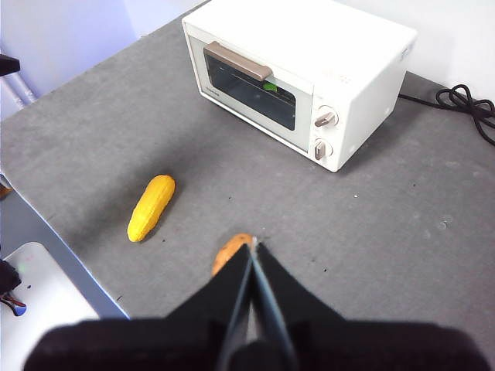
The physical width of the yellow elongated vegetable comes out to 0.04 m.
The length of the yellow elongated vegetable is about 0.13 m.
